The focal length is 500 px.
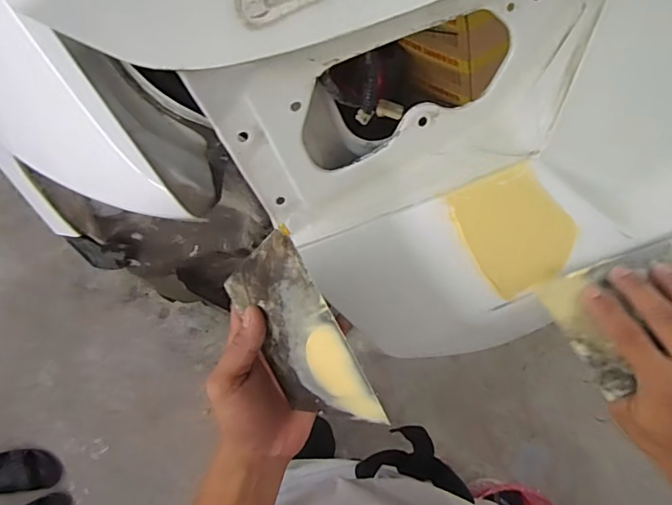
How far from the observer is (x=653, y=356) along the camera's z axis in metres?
0.352

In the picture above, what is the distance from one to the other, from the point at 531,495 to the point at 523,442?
219 mm

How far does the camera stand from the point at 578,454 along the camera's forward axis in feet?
4.624

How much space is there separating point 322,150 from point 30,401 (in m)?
1.569

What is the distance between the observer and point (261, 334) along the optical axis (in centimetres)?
36.0

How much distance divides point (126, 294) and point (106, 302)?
7.7 centimetres

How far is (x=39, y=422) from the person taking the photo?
60.55 inches

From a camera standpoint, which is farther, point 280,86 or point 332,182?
point 332,182

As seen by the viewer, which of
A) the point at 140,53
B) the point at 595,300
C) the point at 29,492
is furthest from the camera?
the point at 29,492

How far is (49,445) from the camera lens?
1536mm

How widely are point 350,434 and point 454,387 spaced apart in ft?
1.107

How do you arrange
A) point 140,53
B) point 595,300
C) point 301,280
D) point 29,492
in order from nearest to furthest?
point 140,53 → point 301,280 → point 595,300 → point 29,492

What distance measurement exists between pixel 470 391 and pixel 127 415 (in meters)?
1.057

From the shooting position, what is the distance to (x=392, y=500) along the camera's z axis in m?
0.448

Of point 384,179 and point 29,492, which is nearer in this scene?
point 384,179

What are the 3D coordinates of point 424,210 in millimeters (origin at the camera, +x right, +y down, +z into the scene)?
(69, -32, 385)

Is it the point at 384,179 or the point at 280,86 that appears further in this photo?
the point at 384,179

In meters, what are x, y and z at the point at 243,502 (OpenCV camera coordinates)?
(-0.070, 0.190, 0.373)

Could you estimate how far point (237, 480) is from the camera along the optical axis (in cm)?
37.3

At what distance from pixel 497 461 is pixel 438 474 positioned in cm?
98.3

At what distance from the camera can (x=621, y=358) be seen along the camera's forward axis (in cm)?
36.4

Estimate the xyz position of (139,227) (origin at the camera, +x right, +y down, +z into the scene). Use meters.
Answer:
(-0.273, -0.034, 0.708)

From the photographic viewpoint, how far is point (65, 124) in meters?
0.697
